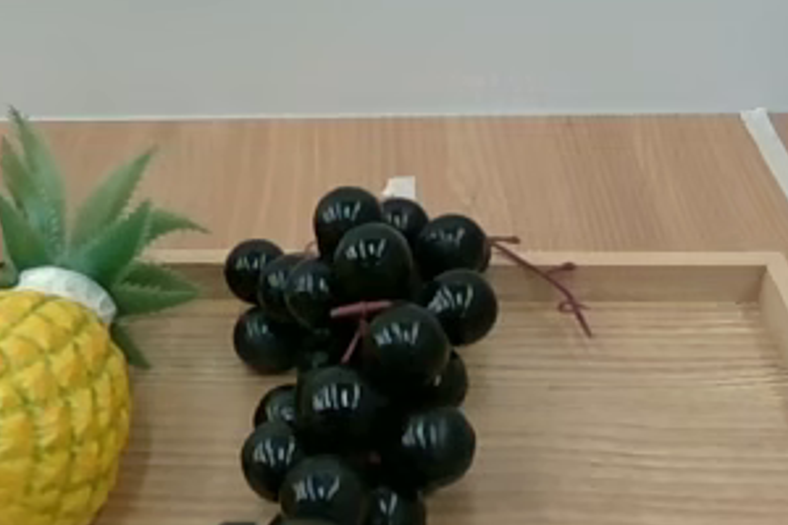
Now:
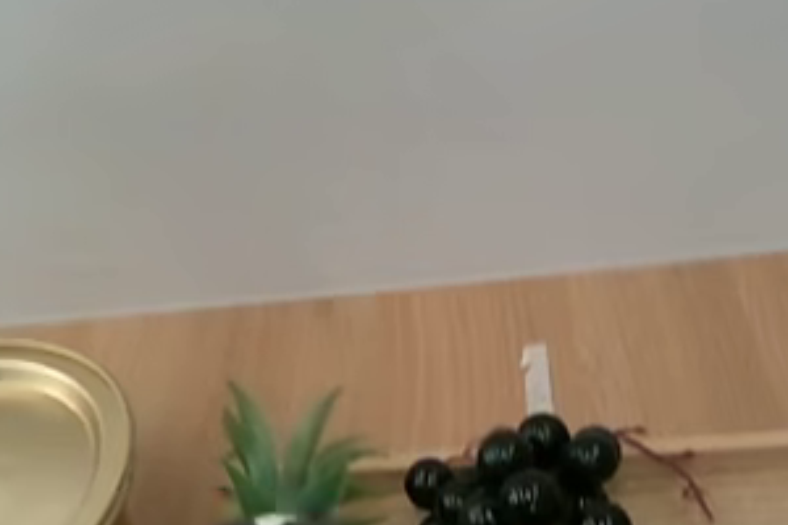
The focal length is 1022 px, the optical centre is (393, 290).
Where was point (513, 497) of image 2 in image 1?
[352, 251]
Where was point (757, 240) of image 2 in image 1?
[658, 97]
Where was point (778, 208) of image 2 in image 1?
[684, 60]
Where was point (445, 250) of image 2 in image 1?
[310, 74]
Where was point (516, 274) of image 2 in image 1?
[388, 113]
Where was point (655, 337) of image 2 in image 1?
[538, 178]
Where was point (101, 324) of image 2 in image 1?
out of view
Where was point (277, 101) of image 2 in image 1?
out of view
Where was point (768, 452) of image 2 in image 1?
[659, 274]
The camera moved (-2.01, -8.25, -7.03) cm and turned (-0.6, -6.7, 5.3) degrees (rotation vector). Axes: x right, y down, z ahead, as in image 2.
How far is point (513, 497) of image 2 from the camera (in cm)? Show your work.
In image 1: (352, 251)
Lens distortion: small
Without the rotation = (352, 251) rotated by (0.6, 6.7, -5.3) degrees = (468, 239)
Shift in y = 239 - 497 = -258 px
Pixels from centre = 239 - 290 = -51 px
Depth = (focal length · move down - pixels from centre · move ahead) / shift = (1022 · (-8.25) - (-51) · (-7.03)) / (-258) = (-8431.5 - 358.53) / (-258) = -8790.03 / (-258) = 34.1 cm
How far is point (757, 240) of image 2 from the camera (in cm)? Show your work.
In image 1: (658, 97)
Lens distortion: small
Without the rotation = (658, 97) rotated by (0.6, 6.7, -5.3) degrees = (770, 48)
Shift in y = 48 - 240 = -192 px
Pixels from centre = 48 - 290 = -242 px
Depth = (focal length · move down - pixels from centre · move ahead) / shift = (1022 · (-8.25) - (-242) · (-7.03)) / (-192) = (-8431.5 - 1701.26) / (-192) = -10132.76 / (-192) = 52.8 cm
